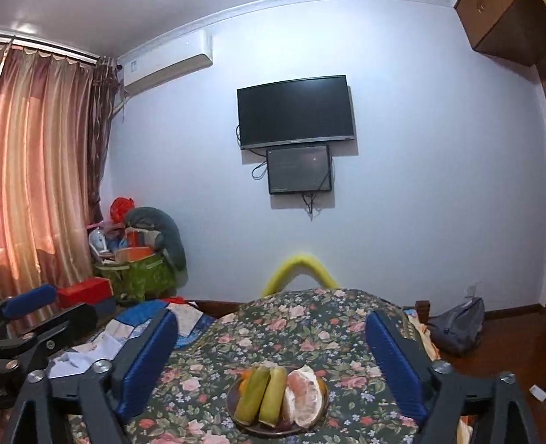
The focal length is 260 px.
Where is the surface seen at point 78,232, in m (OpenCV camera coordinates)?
(-1.452, 0.041, 1.563)

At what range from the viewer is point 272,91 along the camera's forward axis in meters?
1.54

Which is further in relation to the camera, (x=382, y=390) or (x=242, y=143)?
(x=242, y=143)

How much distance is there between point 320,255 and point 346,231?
232mm

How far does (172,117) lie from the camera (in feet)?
6.01

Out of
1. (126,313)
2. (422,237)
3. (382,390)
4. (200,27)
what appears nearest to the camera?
(382,390)

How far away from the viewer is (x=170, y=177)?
188.3cm

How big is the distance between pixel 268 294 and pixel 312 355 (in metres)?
1.16

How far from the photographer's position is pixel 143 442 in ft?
0.89

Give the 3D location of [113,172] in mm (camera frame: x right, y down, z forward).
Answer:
(-1451, -481, 2037)

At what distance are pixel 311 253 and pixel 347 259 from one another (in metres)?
0.24

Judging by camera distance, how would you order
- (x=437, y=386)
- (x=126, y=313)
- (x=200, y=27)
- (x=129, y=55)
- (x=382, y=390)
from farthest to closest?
(x=129, y=55) > (x=200, y=27) > (x=126, y=313) > (x=382, y=390) > (x=437, y=386)

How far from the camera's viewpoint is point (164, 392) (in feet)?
1.37

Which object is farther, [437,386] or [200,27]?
[200,27]

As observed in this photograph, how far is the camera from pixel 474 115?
127.3cm

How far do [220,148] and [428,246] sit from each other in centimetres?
155.1

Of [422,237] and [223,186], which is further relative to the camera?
[223,186]

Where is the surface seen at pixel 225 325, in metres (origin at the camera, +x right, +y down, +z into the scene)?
(-0.166, 0.356, 0.841)

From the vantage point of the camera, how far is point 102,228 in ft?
5.89

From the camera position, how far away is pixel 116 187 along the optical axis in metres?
2.04

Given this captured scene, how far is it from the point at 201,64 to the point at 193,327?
1.81m

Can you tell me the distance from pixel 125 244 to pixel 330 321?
1.57 metres

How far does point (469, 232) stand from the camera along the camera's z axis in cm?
138.6
